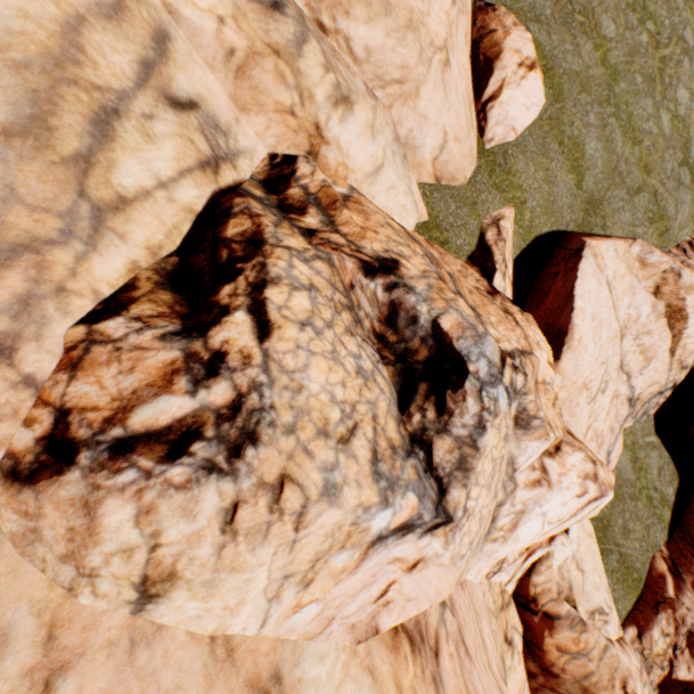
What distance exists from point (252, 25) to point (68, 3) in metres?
2.14

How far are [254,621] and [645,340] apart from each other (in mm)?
13515

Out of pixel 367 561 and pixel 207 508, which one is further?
pixel 367 561

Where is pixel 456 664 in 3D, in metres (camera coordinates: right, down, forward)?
(1.39, 4.05, 4.75)

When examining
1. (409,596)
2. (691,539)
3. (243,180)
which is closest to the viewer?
(409,596)

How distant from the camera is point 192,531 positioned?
108 inches

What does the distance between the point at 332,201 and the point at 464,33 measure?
7.80 meters

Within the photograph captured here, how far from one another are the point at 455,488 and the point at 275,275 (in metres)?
2.94

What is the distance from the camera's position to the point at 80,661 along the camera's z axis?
251 centimetres

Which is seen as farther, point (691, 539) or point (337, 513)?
point (691, 539)

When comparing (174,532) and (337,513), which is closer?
(174,532)

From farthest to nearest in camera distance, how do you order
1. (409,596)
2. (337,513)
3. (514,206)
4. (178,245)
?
1. (514,206)
2. (178,245)
3. (409,596)
4. (337,513)

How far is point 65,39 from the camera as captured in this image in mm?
3317

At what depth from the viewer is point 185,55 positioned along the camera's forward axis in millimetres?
4541

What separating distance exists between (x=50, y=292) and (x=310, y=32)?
16.2ft

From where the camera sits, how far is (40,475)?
2.67m

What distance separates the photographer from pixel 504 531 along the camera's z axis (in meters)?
5.34

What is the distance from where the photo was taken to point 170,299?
138 inches

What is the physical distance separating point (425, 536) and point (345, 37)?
27.6ft

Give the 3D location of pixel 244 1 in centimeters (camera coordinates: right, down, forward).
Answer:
(-133, -447, 462)

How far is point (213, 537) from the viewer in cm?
279

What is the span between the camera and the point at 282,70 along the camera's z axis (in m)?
4.84

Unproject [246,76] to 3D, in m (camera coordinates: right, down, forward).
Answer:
(-1.36, -3.66, 4.86)
